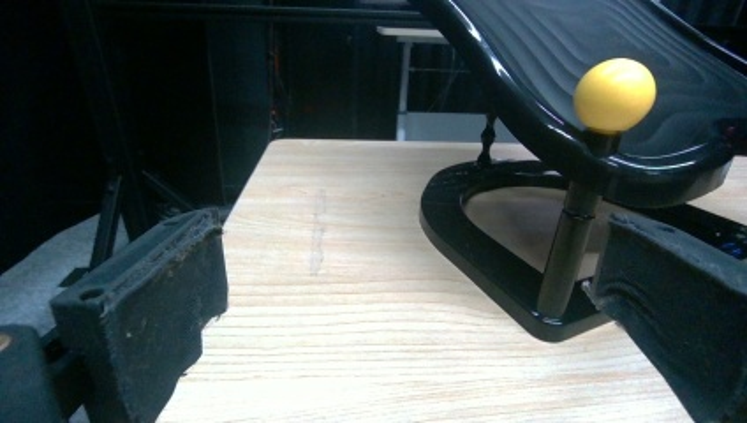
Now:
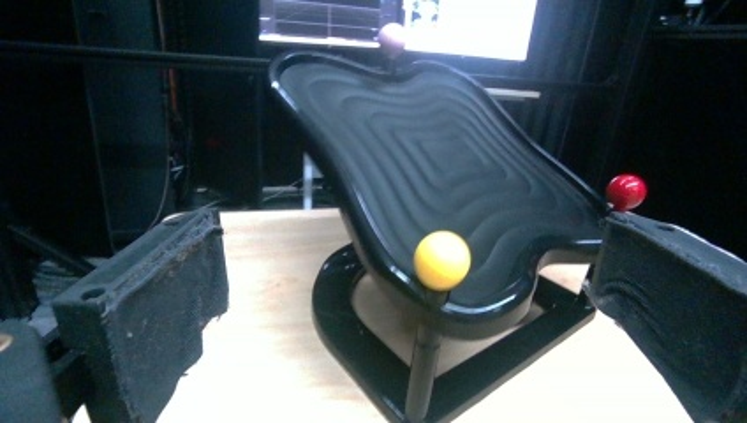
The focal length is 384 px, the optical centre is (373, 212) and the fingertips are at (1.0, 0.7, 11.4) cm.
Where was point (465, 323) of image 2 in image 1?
[635, 179]
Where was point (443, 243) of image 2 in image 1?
[623, 67]
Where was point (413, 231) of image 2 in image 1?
[561, 98]
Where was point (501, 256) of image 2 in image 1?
[673, 132]
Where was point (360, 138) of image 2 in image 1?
[495, 15]
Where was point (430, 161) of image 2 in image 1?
[575, 40]
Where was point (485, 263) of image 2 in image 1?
[655, 134]
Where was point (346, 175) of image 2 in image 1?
[482, 44]
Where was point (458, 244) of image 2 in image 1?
[641, 70]
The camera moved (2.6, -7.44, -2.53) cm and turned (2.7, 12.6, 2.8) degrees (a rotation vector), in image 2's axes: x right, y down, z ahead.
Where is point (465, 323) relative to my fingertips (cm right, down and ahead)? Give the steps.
In image 1: (635, 179)
Lens distortion: small
With the camera's turn undone = (635, 179) rotated by (-2.7, -12.6, -2.8) degrees = (524, 190)
Disparity in y = 190 − 323 = -133 px
Pixels from centre = 190 − 212 = -22 px
Depth = (focal length × move down − pixels from centre × move ahead) ÷ disparity = (384 × (-7.44) − (-22) × (-2.53)) ÷ (-133) = (-2856.96 − 55.66) ÷ (-133) = -2912.62 ÷ (-133) = 21.9 cm
Right of the camera = (x − centre x) × depth ÷ focal length = (465 − 373) × 21.9 ÷ 384 = 5.2 cm
Down from the camera = (y − centre y) × depth ÷ focal length = (323 − 212) × 21.9 ÷ 384 = 6.3 cm
Offset = (right, down, depth) − fingertips = (5.2, 6.3, 21.9) − (1.0, 0.7, 11.4) = (4.2, 5.6, 10.5) cm
Would the fingertips close on that exact spot? no
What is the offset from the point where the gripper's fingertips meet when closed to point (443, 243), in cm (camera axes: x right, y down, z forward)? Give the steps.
In image 1: (623, 67)
Lens distortion: small
With the camera's turn undone = (623, 67) rotated by (-2.7, -12.6, -2.8) degrees = (508, 92)
Disparity in y = 92 − 243 = -151 px
Pixels from centre = 92 − 212 = -120 px
Depth = (focal length × move down − pixels from centre × move ahead) ÷ disparity = (384 × (-7.44) − (-120) × (-2.53)) ÷ (-151) = (-2856.96 − 303.6) ÷ (-151) = -3160.56 ÷ (-151) = 20.9 cm
Right of the camera = (x − centre x) × depth ÷ focal length = (443 − 373) × 20.9 ÷ 384 = 3.8 cm
Down from the camera = (y − centre y) × depth ÷ focal length = (243 − 212) × 20.9 ÷ 384 = 1.7 cm
Offset = (right, down, depth) − fingertips = (3.8, 1.7, 20.9) − (1.0, 0.7, 11.4) = (2.8, 1.0, 9.5) cm
Would the fingertips close on that exact spot? no
